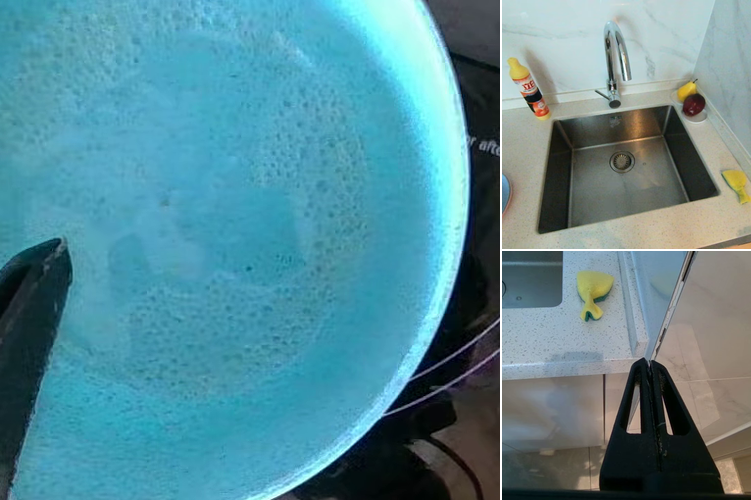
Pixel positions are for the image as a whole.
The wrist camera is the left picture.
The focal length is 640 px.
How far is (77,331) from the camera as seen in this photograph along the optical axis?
0.512 feet

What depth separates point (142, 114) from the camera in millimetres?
156

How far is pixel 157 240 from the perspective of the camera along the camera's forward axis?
157 mm

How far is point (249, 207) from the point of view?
0.518ft

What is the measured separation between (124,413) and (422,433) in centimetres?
7.7

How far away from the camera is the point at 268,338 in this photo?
15.4cm

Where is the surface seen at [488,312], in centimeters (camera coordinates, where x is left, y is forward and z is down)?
(-6.0, 16.1, 1.6)

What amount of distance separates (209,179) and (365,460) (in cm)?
8.3

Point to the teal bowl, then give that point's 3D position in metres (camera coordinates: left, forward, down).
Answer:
(119, 222), at (0.032, 0.157, -0.006)

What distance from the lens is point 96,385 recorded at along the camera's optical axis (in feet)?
0.497

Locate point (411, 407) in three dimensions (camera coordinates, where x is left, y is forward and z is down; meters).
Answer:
(-0.042, 0.164, 0.041)

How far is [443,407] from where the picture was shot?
0.537 feet

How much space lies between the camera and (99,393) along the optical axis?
0.493ft

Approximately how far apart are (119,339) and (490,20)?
0.117 meters
